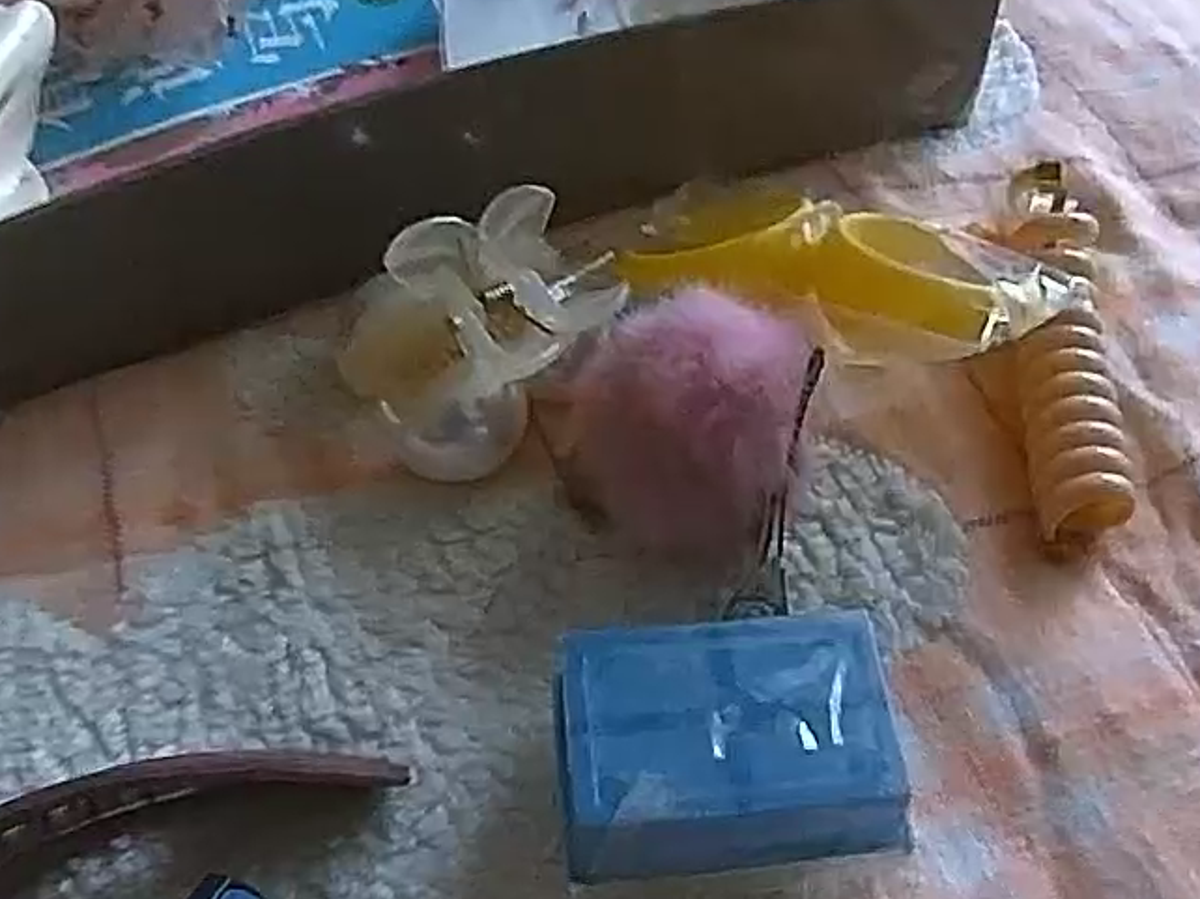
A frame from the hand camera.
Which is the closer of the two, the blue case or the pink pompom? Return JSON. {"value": "blue case"}
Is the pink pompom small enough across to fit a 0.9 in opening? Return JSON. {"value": false}
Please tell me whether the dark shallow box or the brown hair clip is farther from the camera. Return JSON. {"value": "dark shallow box"}
